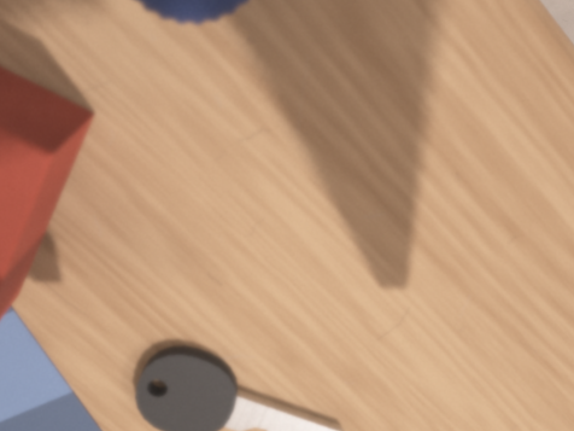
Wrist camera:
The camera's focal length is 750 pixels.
Q1. Work out which of the key at pixel (x=220, y=403) and the spot at (x=215, y=82) is closer to the camera.
A1. the spot at (x=215, y=82)

Q2. Taking 2 inches as the threshold, is the spot at (x=542, y=124) beyond it from the camera? Return a boolean.
A2. true

Q3. What's the camera's distance to the spot at (x=60, y=105)?
A3. 4.7 inches

